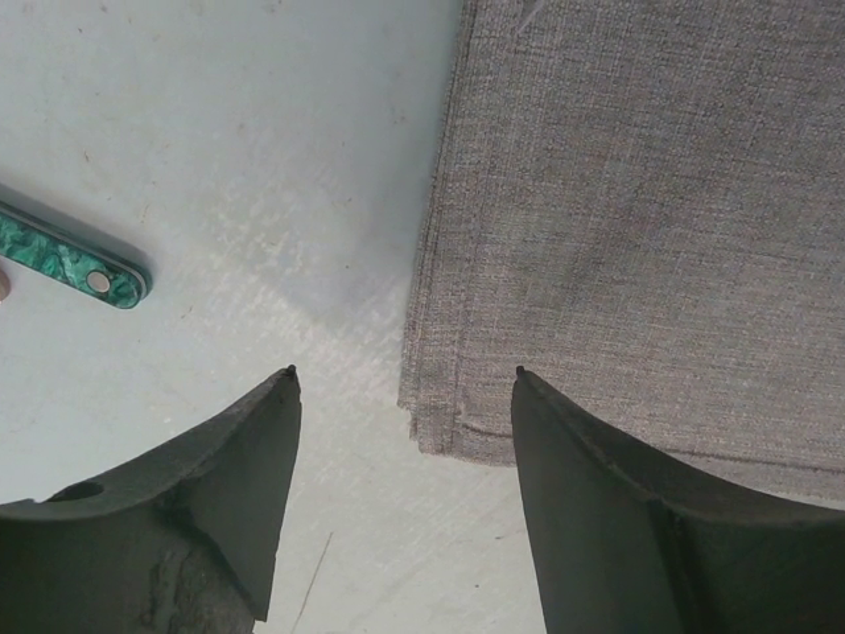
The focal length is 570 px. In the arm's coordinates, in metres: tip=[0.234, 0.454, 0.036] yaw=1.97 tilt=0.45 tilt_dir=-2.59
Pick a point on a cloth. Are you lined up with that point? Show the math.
Cloth: pixel (691, 250)
Where the gripper would land: (409, 342)
Error right in the picture ≈ 0.075 m
Error up in the picture ≈ 0.031 m
Picture right, in the arm's axes = (cos(yaw), sin(yaw)) = (cos(1.97), sin(1.97)) = (-0.389, 0.921)
Picture up, in the arm's axes = (-sin(yaw), cos(yaw)) = (-0.921, -0.389)
Move = error right · picture right + error up · picture up = 0.075 · (-0.389, 0.921) + 0.031 · (-0.921, -0.389) = (-0.058, 0.057) m
Goal = tip + move = (0.234, 0.454) + (-0.058, 0.057) = (0.176, 0.511) m
Distance to move = √((-0.058)² + 0.057²) = 0.081 m
Lined up (within 0.02 m)? 0.081 ≥ 0.02, so no
